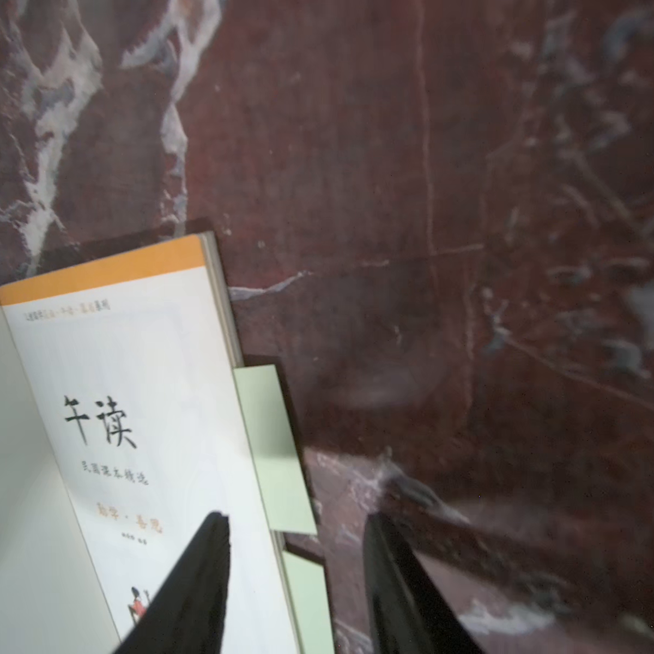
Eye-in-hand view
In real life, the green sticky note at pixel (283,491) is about 0.053 metres long.
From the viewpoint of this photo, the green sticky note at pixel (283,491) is 0.115 metres away.
